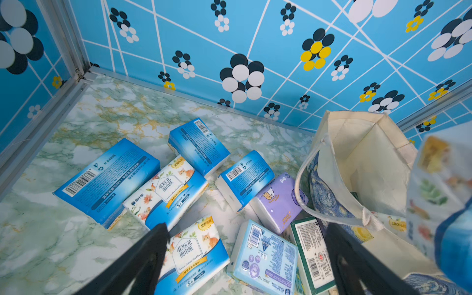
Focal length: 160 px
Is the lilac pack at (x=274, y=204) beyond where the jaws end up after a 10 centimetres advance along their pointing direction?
Yes
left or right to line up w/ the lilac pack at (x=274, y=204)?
Right, that's it.
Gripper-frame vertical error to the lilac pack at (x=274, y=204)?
The gripper should go 24.0 centimetres down.
